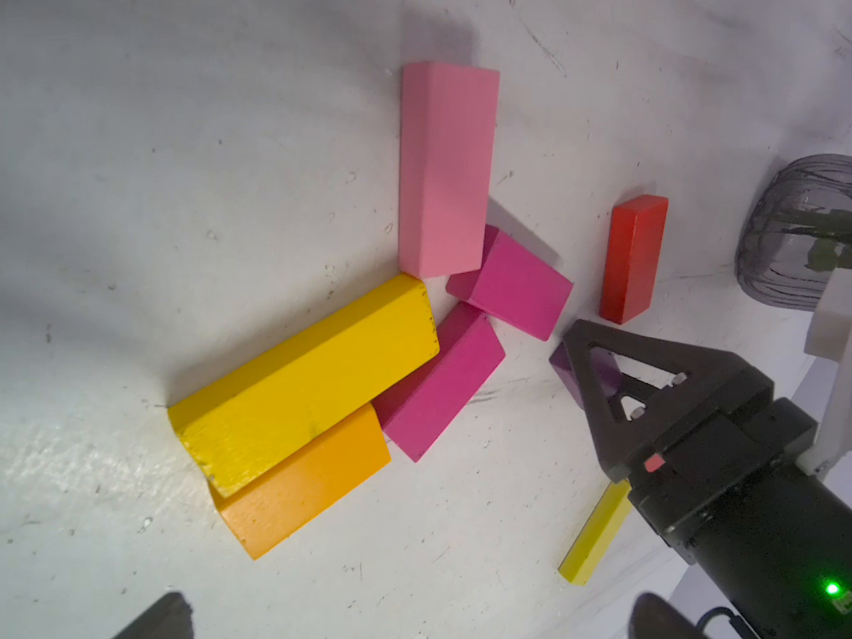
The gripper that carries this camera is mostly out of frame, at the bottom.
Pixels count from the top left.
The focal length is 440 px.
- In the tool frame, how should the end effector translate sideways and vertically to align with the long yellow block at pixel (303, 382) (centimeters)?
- left: 3.6 cm; up: 2.2 cm
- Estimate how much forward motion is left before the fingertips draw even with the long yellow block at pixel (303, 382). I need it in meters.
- roughly 0.060 m
